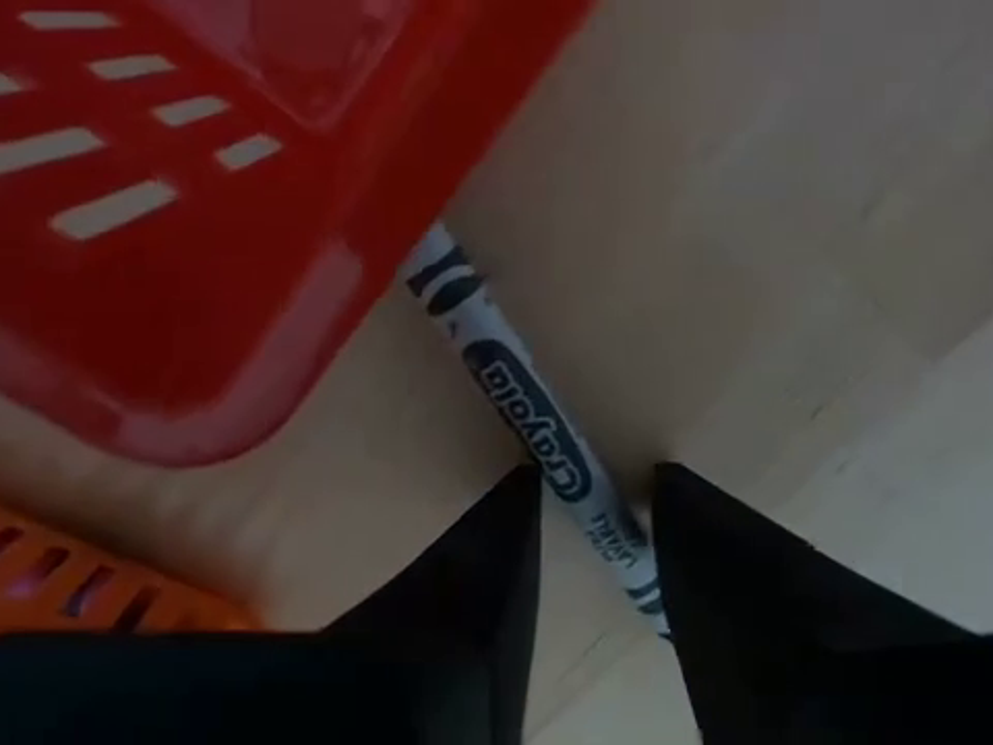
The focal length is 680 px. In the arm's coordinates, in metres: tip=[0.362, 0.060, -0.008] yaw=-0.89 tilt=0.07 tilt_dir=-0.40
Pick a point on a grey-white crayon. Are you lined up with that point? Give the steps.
Grey-white crayon: at (530, 423)
Spot straight below the gripper: (595, 489)
Error right in the image ≈ -0.011 m
Error up in the image ≈ 0.012 m
Image right, in the arm's axes = (cos(yaw), sin(yaw)) = (cos(-0.89), sin(-0.89)) = (0.629, -0.777)
Image up, in the arm's axes = (-sin(yaw), cos(yaw)) = (0.777, 0.629)
Move = error right * image right + error up * image up = -0.011 * (0.629, -0.777) + 0.012 * (0.777, 0.629) = (0.002, 0.016) m
Goal = tip + move = (0.362, 0.060) + (0.002, 0.016) = (0.364, 0.076) m
Distance to move = sqrt(0.002^2 + 0.016^2) = 0.016 m
Lined up (within 0.02 m)? 0.016 < 0.02, so yes
